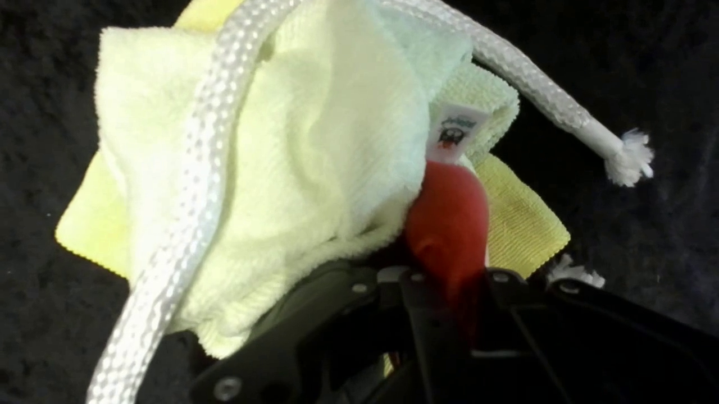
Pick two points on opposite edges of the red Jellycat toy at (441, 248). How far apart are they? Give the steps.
Actual size ≈ 2.5 cm
Edges: (408, 246), (485, 251)
Size in the image = sqrt((485 - 408)^2 + (251 - 246)^2) = 77 px
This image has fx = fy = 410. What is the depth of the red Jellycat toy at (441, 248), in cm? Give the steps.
Distance = focal length * actual size / size in the image = 410 * 2.5 / 77 = 13.3 cm
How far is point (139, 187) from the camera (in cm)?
14.9
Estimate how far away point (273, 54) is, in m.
0.150
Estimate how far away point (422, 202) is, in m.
0.140
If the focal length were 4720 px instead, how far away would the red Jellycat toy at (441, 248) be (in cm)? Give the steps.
Distance = focal length * actual size / size in the image = 4720 * 2.5 / 77 = 153.2 cm
